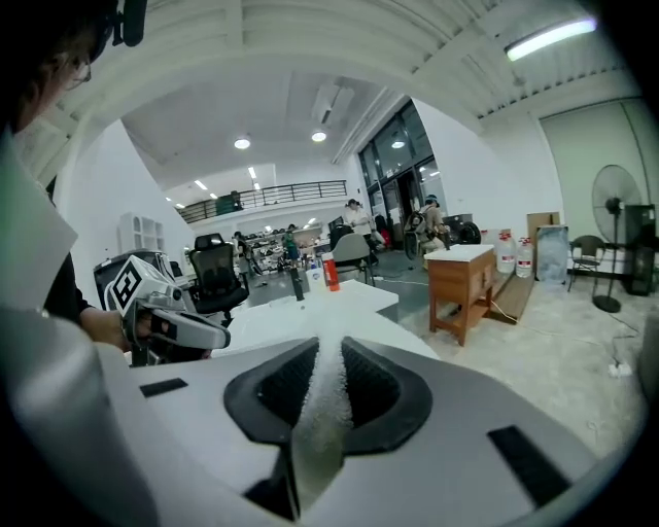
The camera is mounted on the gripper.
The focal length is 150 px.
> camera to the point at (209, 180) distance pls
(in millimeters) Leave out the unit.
4945
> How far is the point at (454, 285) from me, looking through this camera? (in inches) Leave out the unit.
40.5
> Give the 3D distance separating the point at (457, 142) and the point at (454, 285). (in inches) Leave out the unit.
139.1
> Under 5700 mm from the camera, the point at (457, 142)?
yep
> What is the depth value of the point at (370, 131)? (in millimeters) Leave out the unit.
4553
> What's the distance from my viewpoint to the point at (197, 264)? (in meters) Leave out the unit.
1.454
